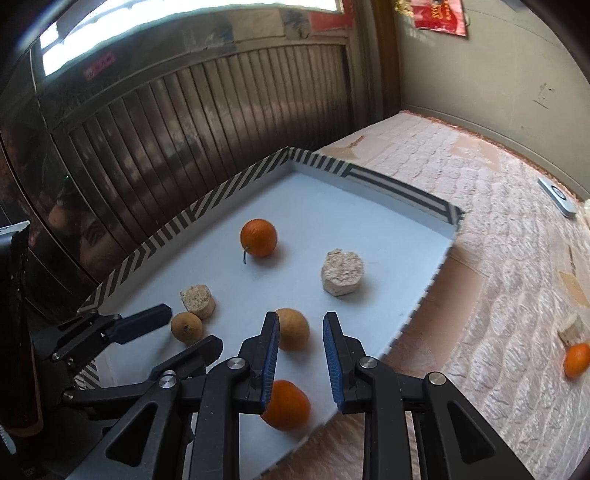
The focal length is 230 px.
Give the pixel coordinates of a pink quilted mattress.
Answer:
(509,258)

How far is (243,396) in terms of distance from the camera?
0.06 meters

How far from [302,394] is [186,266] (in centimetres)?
17.0

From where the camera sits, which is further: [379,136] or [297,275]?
[379,136]

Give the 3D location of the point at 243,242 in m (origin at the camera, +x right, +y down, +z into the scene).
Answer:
(-0.043, 0.002, 0.187)

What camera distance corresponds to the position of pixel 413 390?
2.31 inches

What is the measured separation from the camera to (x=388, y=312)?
0.475ft

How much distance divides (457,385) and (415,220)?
0.498ft

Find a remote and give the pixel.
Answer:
[557, 195]

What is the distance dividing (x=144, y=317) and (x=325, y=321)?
13.3 cm

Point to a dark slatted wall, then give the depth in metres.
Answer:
[184, 121], 0.284 metres

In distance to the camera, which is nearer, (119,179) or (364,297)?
(364,297)

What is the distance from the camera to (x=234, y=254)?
212 mm

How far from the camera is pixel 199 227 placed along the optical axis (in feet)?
0.79

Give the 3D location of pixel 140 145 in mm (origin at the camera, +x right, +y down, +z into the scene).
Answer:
(-218, -141, 251)

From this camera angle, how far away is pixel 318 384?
12.0cm

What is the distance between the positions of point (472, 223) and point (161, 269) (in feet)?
1.11

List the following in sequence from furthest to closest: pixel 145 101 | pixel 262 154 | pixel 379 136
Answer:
pixel 262 154 > pixel 379 136 > pixel 145 101

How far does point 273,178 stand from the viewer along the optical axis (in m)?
0.28

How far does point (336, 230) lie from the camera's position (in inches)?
8.27
